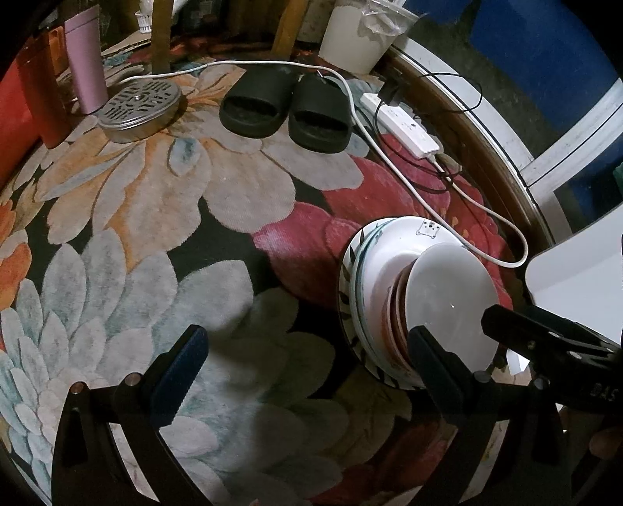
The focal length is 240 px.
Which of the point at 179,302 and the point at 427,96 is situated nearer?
the point at 179,302

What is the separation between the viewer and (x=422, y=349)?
0.298ft

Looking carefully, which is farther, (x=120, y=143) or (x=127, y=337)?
(x=120, y=143)

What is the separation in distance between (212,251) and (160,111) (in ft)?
0.718

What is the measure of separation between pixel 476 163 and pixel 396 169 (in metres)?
0.289

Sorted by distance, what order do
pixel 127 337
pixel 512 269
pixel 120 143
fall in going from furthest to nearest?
pixel 512 269 → pixel 120 143 → pixel 127 337

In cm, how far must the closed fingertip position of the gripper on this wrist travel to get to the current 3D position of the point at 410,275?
7.9

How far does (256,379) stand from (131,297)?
0.471ft

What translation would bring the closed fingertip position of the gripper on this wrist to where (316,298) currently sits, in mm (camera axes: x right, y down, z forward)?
(6, 5, 109)

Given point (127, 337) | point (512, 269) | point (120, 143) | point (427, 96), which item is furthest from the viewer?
point (427, 96)

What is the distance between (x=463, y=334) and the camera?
0.173 metres

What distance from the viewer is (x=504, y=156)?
0.388m

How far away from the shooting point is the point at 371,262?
0.216 m

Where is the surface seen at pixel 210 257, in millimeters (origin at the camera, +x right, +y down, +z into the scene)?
(-98, -2, 222)

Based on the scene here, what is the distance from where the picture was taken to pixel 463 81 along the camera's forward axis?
0.390 meters

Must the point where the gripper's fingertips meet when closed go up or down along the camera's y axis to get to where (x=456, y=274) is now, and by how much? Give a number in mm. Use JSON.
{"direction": "up", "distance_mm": 21}

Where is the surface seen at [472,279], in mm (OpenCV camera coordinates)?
(145, 18, 179)

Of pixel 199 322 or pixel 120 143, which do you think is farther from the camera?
pixel 120 143

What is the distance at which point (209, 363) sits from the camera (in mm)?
186

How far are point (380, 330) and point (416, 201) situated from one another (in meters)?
0.247

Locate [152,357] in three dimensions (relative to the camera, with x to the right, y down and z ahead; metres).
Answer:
(-0.144, 0.089, 0.169)

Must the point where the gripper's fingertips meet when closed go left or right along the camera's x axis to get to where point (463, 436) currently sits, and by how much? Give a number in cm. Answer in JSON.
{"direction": "right", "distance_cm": 4.5}

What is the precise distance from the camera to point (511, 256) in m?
0.410

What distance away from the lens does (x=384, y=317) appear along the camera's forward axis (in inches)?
7.16

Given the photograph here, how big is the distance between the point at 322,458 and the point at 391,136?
20.14 inches

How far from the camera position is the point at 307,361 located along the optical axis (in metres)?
0.213

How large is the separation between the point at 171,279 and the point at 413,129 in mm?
484
